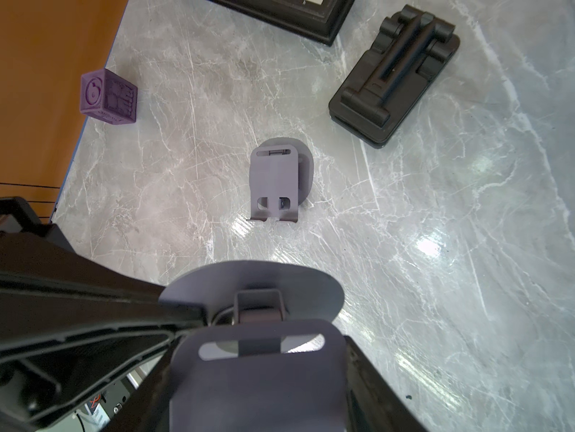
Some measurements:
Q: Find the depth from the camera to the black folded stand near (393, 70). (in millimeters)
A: roughly 238 millimeters
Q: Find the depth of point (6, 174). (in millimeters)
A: roughly 405 millimeters
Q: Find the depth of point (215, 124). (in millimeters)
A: roughly 327 millimeters
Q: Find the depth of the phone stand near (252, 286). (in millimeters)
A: roughly 98 millimeters
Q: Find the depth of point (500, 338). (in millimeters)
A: roughly 243 millimeters
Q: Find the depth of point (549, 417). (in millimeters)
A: roughly 234 millimeters
